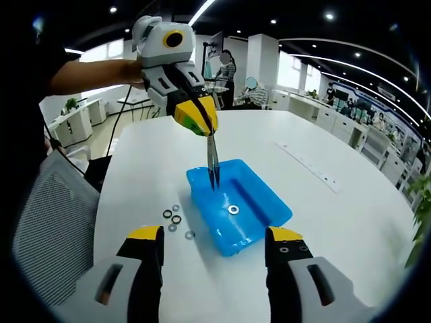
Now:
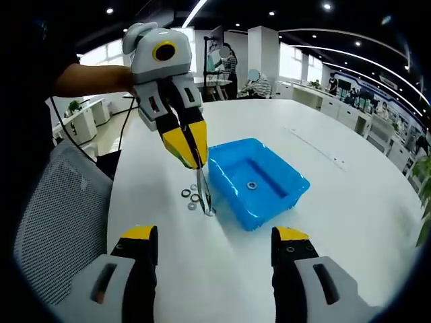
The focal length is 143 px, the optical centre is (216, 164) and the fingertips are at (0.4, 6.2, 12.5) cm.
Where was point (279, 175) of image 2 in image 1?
[263, 200]
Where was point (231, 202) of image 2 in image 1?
[211, 226]
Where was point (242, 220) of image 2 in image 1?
[219, 247]
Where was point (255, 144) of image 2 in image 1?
[240, 166]
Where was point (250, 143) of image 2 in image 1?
[236, 165]
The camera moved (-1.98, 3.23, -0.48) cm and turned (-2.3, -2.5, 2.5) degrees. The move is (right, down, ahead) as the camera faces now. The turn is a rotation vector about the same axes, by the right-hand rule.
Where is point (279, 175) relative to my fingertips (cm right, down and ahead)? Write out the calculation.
Same point in image 1: (263, 200)
Lens distortion: too large to triangulate
Estimated depth ≈ 25.0 cm
Right of the camera ≈ 11.8 cm
Down from the camera ≈ 2.0 cm
From the fingertips = (right, down, depth) - fingertips = (11.8, 2.0, 25.0) - (0.4, 6.2, 12.5) = (11.4, -4.2, 12.5) cm
Is that point where the fingertips would close? no
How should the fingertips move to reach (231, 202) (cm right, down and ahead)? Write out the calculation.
Same point in image 1: (211, 226)
Lens distortion: too large to triangulate
Estimated depth ≈ 21.1 cm
Right of the camera = (x - centre x) × depth / focal length = (231 - 216) × 21.1 / 143 = 2.2 cm
Down from the camera = (y - centre y) × depth / focal length = (202 - 164) × 21.1 / 143 = 5.6 cm
From the fingertips = (right, down, depth) - fingertips = (2.2, 5.6, 21.1) - (0.4, 6.2, 12.5) = (1.8, -0.6, 8.6) cm
Is that point where the fingertips would close? no
